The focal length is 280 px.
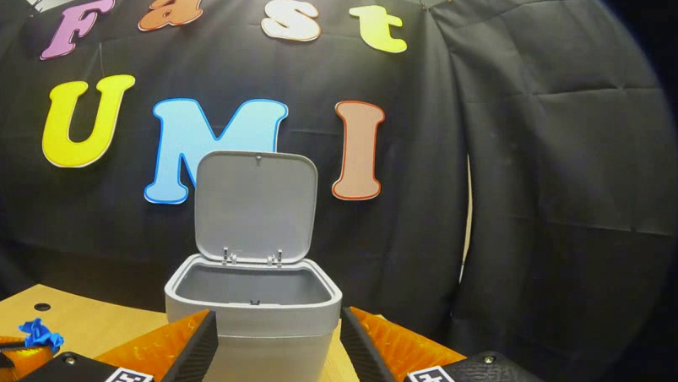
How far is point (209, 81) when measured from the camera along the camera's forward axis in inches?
22.85

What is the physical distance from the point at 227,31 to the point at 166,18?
0.23m

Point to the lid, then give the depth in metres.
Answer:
(256, 203), 0.408 metres

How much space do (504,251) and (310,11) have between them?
1.01 meters

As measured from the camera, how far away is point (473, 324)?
66.7cm

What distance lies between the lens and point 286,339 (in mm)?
249

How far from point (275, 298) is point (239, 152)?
296 millimetres

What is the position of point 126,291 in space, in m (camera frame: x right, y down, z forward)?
(-0.566, 0.319, 0.512)

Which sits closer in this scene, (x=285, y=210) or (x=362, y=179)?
(x=285, y=210)

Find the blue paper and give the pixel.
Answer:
(40,333)

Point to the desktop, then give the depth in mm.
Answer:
[90, 322], 370 mm

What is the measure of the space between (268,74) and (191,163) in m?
0.33

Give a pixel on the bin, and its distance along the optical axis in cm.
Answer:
(256, 343), 23.9 cm

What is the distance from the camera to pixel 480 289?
67.9 cm

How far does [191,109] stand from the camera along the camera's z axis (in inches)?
21.98

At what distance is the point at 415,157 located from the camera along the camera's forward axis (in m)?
0.80

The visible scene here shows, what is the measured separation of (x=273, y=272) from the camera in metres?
0.43

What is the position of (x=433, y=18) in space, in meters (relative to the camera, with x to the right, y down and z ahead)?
(0.444, -0.795, 0.844)

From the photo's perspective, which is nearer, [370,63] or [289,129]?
[289,129]

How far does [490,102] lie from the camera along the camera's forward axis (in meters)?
0.69
